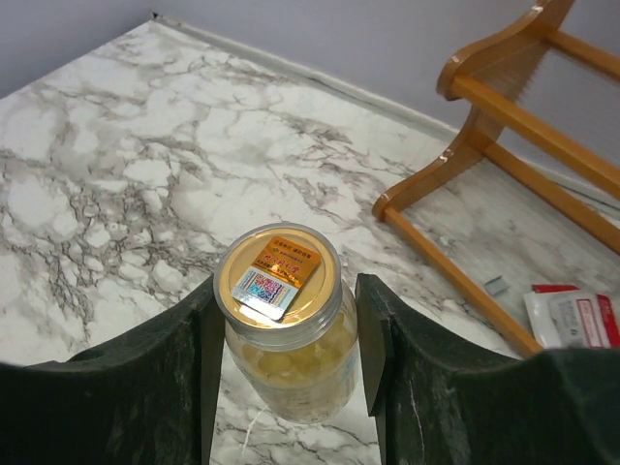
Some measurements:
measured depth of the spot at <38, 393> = 4.6 centimeters
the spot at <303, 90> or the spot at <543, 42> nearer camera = the spot at <543, 42>
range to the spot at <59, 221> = 39.7 centimeters
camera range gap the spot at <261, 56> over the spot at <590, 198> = 15.9 centimeters
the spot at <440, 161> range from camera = 40.0 centimeters
